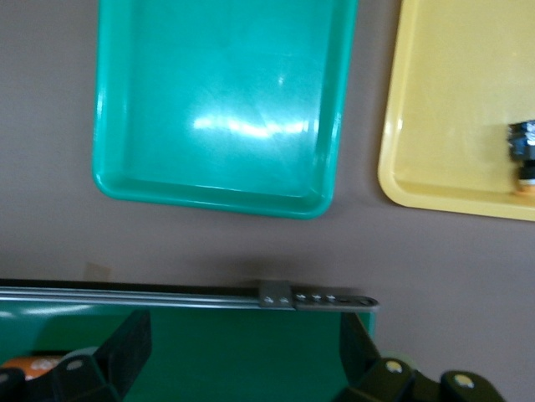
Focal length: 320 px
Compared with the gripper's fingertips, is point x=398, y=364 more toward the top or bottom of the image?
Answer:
Point x=398, y=364 is nearer the bottom of the image than the gripper's fingertips.
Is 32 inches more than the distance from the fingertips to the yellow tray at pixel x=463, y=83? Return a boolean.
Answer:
true
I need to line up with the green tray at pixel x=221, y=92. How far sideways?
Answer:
That's 39 millimeters left.
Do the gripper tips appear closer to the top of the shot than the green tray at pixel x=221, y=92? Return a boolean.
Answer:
False.
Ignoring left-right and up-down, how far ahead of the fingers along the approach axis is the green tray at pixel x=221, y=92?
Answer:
203 millimeters.
